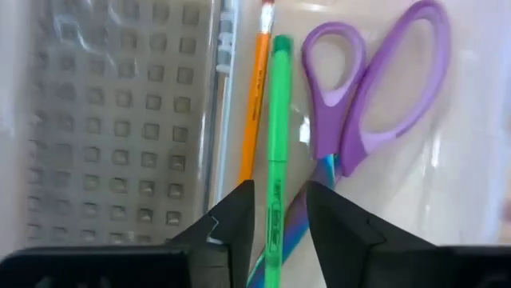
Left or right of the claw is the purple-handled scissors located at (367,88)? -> Right
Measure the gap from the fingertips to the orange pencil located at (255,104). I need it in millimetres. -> Around 57 millimetres
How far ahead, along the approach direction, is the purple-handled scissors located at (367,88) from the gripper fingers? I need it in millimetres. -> Around 53 millimetres
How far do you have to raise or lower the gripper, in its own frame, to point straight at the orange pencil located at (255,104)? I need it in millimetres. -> 28 millimetres up
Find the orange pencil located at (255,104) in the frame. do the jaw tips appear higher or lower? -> Lower
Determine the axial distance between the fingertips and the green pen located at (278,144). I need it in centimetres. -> Around 3.2 centimetres
